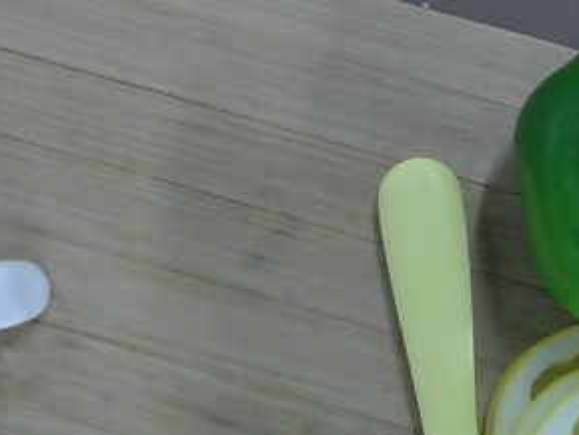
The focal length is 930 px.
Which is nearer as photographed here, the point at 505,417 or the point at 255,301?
the point at 505,417

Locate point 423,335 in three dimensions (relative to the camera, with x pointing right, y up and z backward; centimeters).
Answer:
(3.5, -3.1, -23.7)

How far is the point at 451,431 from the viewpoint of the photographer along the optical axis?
23.5 centimetres

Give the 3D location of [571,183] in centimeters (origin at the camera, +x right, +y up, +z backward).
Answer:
(6.2, 0.7, -19.7)

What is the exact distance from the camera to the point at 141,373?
25.7cm

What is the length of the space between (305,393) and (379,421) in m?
0.02

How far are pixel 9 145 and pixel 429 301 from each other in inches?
4.83

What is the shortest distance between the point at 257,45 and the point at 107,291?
0.257ft

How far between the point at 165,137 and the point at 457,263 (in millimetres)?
87

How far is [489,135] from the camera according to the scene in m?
0.25

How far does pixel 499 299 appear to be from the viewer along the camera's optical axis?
24.3 cm

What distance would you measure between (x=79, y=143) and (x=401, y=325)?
10.1 centimetres

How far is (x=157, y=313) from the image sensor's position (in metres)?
0.26

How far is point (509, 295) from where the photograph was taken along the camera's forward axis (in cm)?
24.2

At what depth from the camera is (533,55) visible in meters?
0.25

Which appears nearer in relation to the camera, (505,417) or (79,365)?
(505,417)

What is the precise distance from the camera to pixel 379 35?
25.2 centimetres

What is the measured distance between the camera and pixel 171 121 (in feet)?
0.85

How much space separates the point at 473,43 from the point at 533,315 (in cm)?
7.6

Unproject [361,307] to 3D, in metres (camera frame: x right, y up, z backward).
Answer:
(0.019, -0.024, -0.249)
